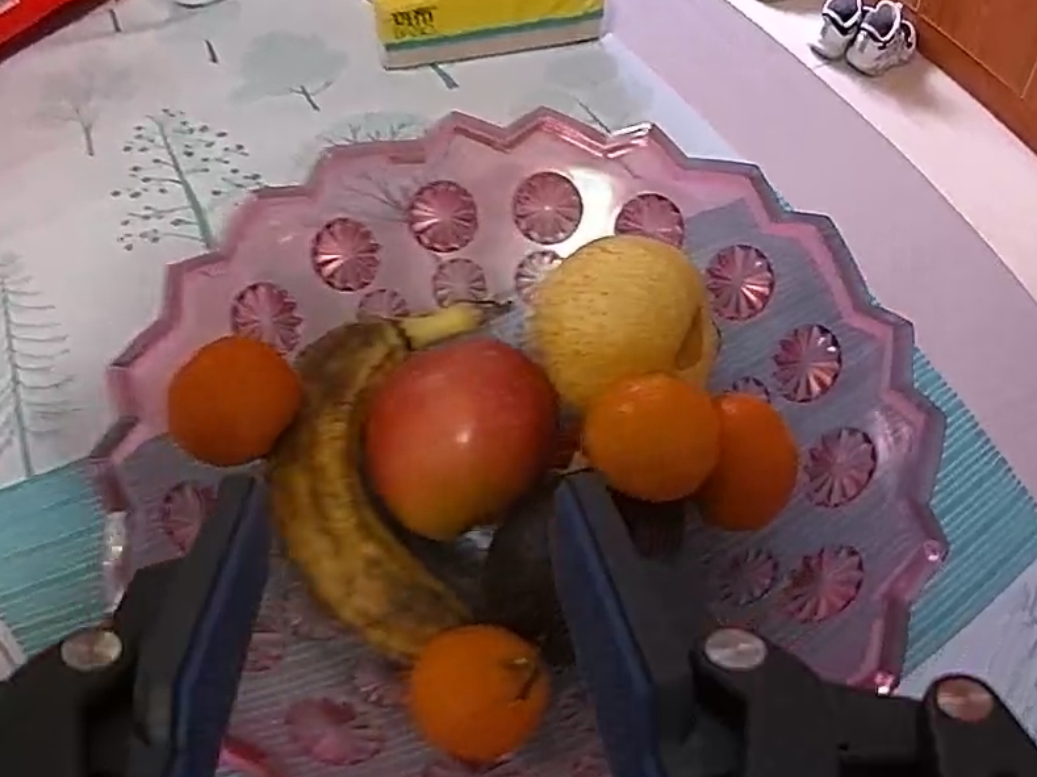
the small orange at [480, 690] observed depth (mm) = 195
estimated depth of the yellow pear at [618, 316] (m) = 0.25
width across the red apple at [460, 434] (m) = 0.07
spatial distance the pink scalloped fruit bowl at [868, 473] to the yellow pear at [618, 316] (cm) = 10
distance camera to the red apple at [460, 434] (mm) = 246
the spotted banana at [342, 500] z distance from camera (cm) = 25
